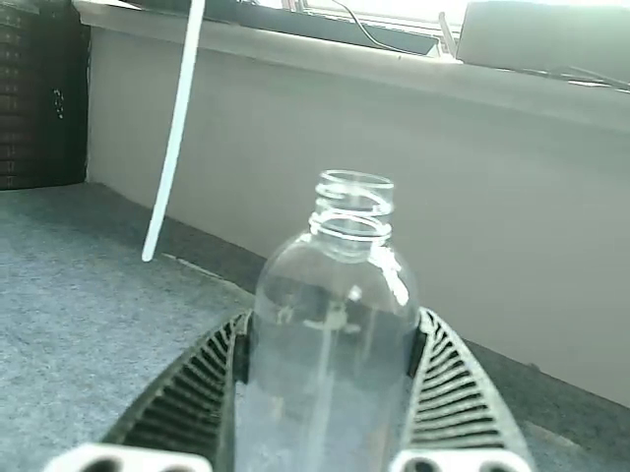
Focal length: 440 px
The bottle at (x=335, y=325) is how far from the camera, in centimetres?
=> about 10.8 centimetres
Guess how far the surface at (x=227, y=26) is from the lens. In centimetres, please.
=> about 51.5 centimetres
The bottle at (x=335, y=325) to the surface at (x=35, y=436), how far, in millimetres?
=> about 258 millimetres
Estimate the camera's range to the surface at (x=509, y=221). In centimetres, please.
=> about 43.6 centimetres
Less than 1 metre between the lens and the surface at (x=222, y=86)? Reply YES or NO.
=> YES
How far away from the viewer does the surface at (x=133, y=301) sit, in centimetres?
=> about 42.6 centimetres
